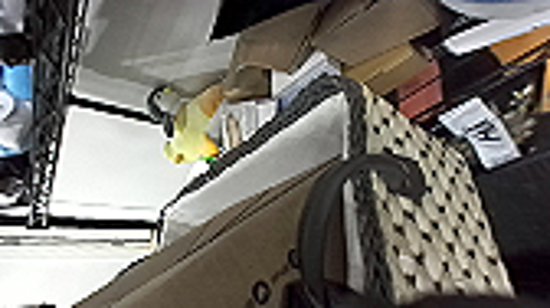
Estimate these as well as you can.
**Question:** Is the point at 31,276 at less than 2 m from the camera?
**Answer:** no

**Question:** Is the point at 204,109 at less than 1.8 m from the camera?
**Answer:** yes

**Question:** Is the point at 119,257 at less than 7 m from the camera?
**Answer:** yes

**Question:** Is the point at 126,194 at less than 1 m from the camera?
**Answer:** no

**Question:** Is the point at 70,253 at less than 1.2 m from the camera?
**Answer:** no

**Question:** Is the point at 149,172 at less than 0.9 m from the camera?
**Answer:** no

